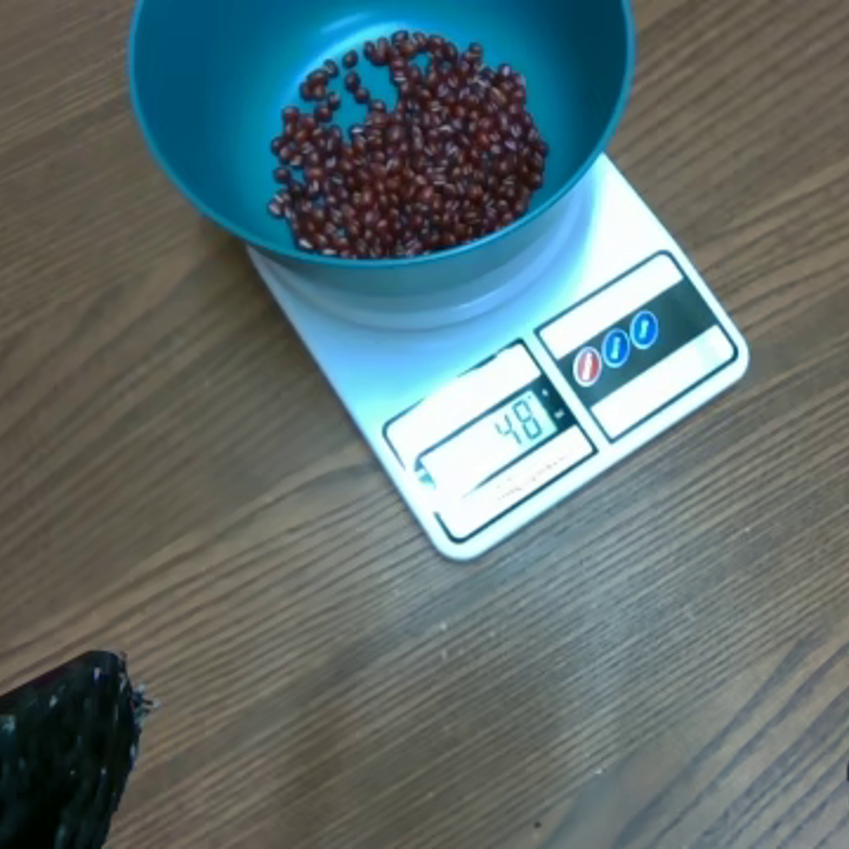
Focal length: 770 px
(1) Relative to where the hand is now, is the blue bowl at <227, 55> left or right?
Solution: left
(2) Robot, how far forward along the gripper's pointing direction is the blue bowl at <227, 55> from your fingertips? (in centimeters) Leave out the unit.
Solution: 25.4
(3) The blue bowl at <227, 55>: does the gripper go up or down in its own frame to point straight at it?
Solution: up
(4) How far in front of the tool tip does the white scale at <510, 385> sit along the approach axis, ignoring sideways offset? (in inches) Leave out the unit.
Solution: 8.5
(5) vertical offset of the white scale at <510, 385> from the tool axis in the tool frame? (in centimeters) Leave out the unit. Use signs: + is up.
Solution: -4.9
